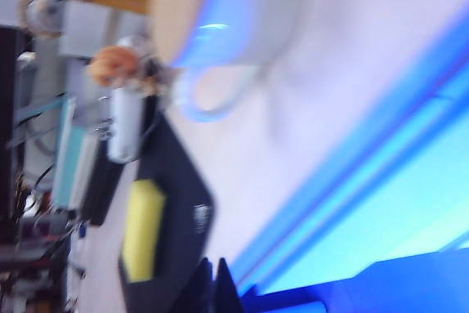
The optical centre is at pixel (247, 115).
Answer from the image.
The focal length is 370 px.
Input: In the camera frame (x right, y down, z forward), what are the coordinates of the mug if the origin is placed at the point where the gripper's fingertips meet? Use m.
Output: (-0.003, -0.100, 0.111)
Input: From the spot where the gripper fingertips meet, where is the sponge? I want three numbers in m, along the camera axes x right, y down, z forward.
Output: (-0.106, 0.059, 0.333)
